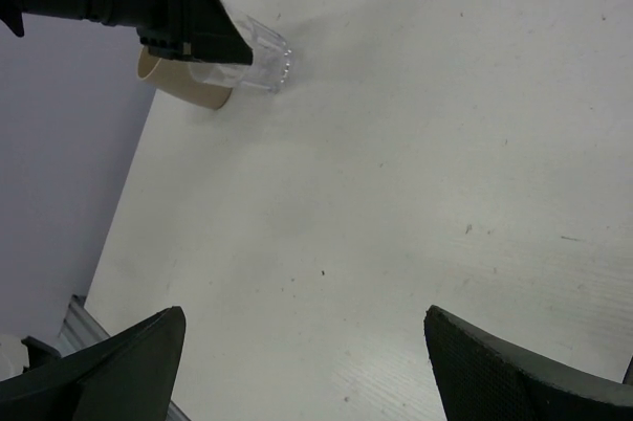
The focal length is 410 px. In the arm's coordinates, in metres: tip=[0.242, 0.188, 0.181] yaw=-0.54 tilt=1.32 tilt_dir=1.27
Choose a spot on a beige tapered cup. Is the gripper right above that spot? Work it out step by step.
Beige tapered cup: pixel (168, 75)
Spot straight below the gripper: (481, 350)
Gap right in the picture ≈ -0.285 m
Gap up in the picture ≈ 0.341 m
Picture right, in the arm's axes = (cos(yaw), sin(yaw)) = (cos(-0.54), sin(-0.54)) = (0.858, -0.514)
Picture up, in the arm's axes = (-sin(yaw), cos(yaw)) = (0.514, 0.858)
Move = gap right × picture right + gap up × picture up = -0.285 × (0.858, -0.514) + 0.341 × (0.514, 0.858) = (-0.069, 0.439) m
Goal = tip + move = (0.242, 0.188) + (-0.069, 0.439) = (0.173, 0.627) m
Distance to move = √((-0.069)² + 0.439²) = 0.444 m
Lined up (within 0.02 m)? 0.444 ≥ 0.02, so no
